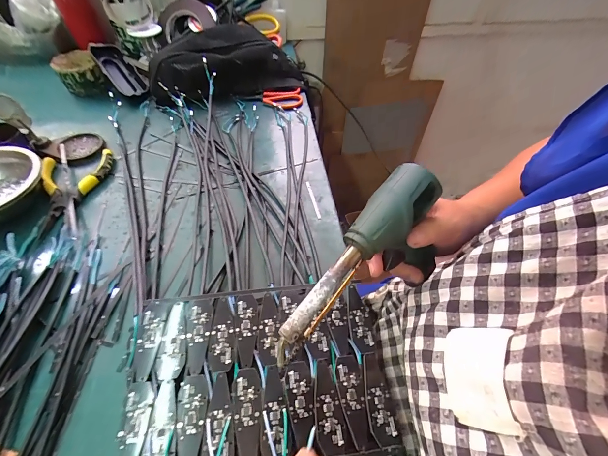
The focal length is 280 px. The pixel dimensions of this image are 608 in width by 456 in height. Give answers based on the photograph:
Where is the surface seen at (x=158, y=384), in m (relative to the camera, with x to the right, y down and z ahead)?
(-0.122, 0.131, 0.238)

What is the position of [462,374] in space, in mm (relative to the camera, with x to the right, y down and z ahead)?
(99, 92, 178)

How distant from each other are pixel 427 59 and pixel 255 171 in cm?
52.9

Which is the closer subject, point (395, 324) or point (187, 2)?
point (395, 324)

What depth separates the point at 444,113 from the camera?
32.46 inches

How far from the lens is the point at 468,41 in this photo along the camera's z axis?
614 millimetres

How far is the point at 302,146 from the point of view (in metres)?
0.457

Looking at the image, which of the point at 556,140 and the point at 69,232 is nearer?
the point at 556,140

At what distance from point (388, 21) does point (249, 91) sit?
350mm

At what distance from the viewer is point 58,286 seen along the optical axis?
30.9 centimetres

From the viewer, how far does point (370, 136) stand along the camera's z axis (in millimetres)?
864

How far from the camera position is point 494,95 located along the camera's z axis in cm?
74.9

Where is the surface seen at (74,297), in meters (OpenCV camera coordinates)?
(-0.241, 0.073, 0.298)

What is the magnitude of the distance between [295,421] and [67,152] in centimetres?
48.2

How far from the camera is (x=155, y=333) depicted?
0.262 m

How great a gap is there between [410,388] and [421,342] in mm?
36

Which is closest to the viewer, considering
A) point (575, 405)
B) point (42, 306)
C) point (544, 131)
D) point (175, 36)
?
point (575, 405)

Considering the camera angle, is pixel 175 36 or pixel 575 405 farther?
pixel 175 36

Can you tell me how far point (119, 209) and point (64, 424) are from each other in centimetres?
23.9

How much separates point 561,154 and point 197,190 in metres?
0.391

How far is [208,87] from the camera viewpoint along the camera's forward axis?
0.486 m

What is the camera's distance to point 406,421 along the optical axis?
259mm

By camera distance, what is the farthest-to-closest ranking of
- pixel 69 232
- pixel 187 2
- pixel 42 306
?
pixel 187 2 > pixel 69 232 > pixel 42 306
